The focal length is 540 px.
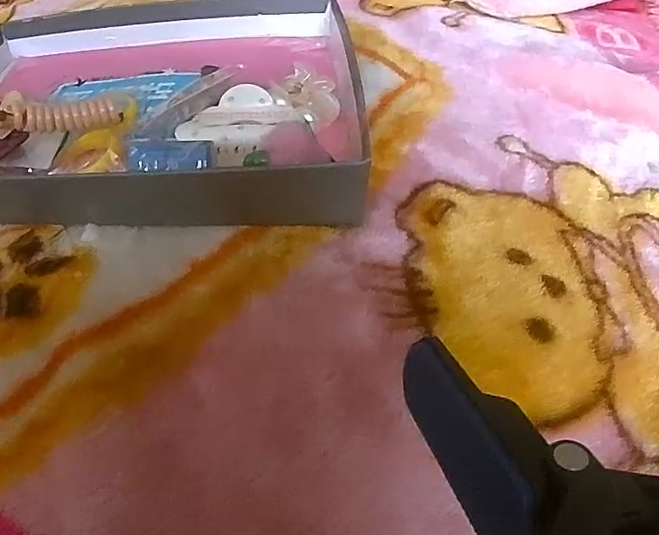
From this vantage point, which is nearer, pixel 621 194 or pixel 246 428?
pixel 246 428

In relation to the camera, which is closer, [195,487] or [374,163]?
[195,487]

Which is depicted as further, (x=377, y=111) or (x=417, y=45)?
(x=417, y=45)

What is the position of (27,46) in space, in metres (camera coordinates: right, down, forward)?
(-0.263, -0.196, 0.393)

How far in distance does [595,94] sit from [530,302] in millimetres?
200

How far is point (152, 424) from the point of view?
0.187 m

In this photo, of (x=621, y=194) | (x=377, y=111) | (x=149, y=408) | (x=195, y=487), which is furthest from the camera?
(x=377, y=111)

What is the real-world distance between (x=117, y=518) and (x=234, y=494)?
4.1cm

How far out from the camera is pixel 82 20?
0.386 m

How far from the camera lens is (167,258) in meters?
0.252

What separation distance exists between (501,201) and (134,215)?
194 millimetres

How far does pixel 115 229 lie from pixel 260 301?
0.092m

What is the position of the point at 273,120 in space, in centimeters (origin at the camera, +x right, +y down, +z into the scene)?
(-3.0, -8.0, 28.7)

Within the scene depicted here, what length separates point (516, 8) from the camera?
43.9 cm

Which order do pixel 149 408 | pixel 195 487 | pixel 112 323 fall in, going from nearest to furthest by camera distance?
pixel 195 487 < pixel 149 408 < pixel 112 323

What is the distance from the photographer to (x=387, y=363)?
0.212m

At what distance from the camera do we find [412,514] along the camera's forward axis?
17.0 cm

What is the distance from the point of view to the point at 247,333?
221 millimetres

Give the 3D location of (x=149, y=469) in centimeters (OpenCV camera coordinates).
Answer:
(-6.0, 7.4, 17.4)

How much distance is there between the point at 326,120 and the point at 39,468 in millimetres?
234

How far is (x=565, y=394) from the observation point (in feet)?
0.658

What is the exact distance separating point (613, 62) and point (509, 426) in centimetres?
41.8

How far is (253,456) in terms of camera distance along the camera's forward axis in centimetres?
18.1
